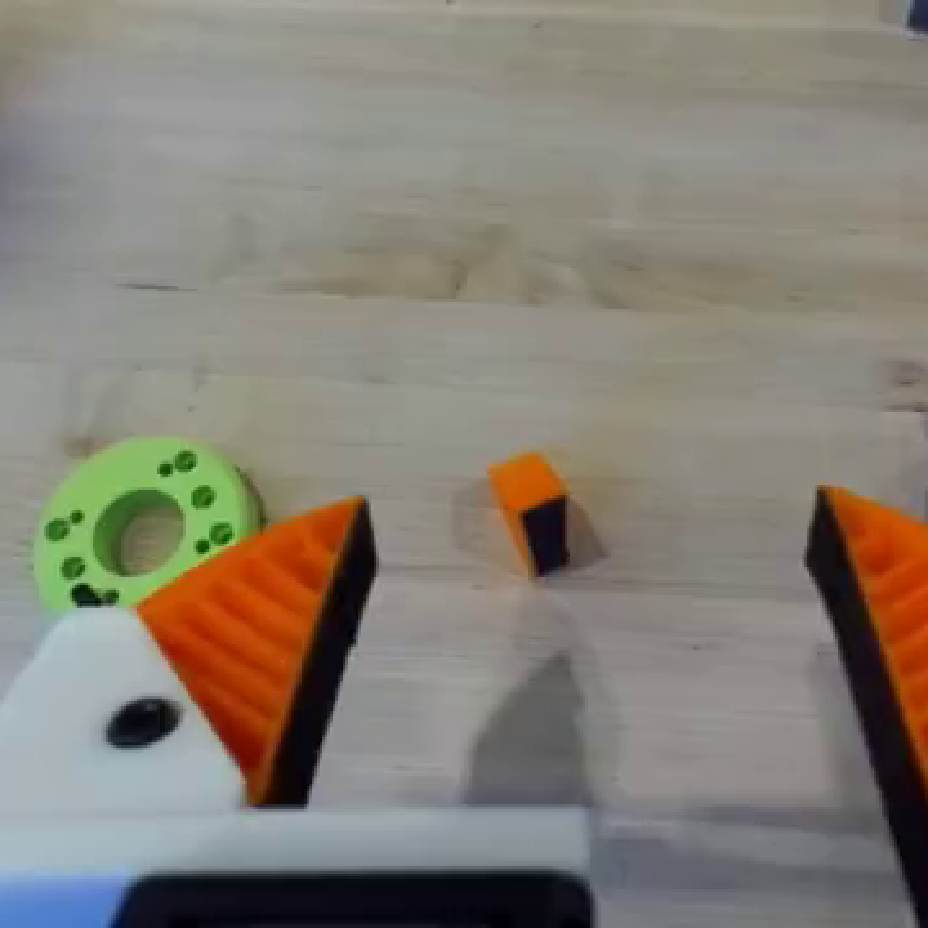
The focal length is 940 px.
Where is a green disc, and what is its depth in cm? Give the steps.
Position in the image: (143, 475)
Endpoints: (34, 577), (227, 462)
Size in pixels = √((227 - 34)² + (577 - 462)²) = 225 px
Real size ≈ 8.9 cm
Distance = focal length × real size / size in pixels = 940 × 8.9 / 225 = 37.2 cm
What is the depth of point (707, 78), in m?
0.511
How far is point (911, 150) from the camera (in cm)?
49.3
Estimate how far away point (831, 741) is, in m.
0.384
